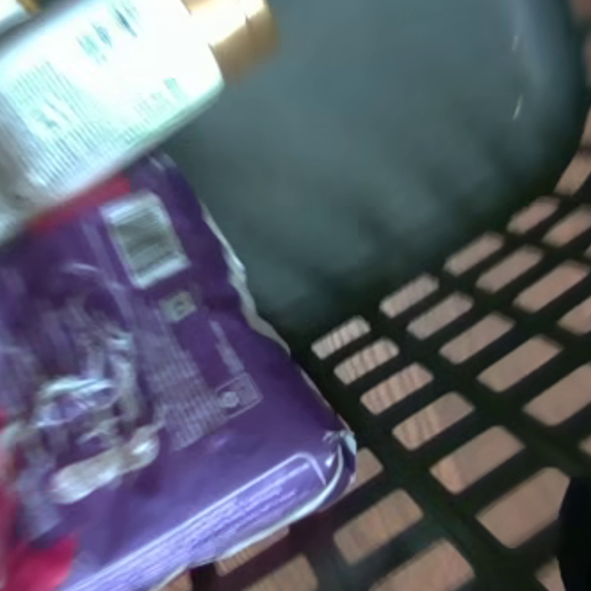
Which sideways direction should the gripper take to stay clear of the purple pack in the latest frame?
right

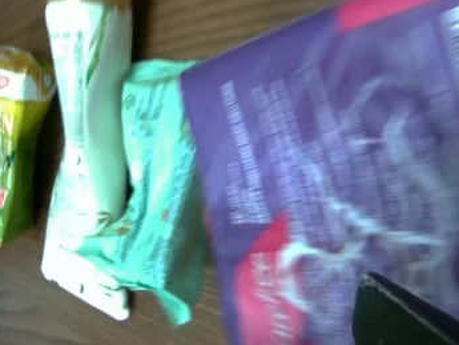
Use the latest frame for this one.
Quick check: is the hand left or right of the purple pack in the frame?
left

